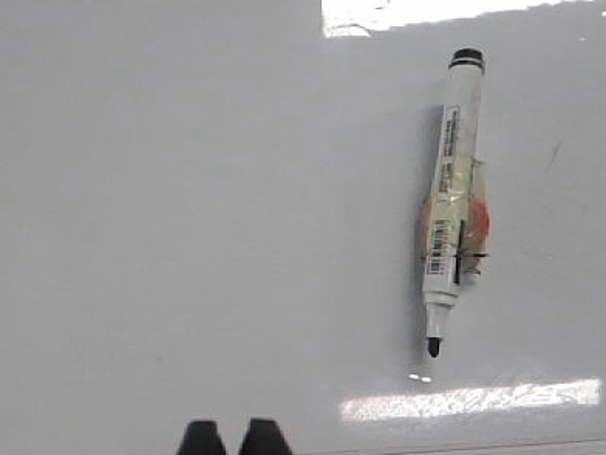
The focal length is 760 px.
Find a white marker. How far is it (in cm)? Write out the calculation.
Pixel: (449, 212)
Opposite edges: (453, 306), (459, 52)
Apparent size = sqrt((459 - 453)^2 + (306 - 52)^2) = 254 px
True size ≈ 11.6 cm
Depth = focal length * true size / apparent size = 760 * 11.6 / 254 = 34.7 cm
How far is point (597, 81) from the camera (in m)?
0.361
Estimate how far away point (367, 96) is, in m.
0.368
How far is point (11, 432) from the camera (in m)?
0.336
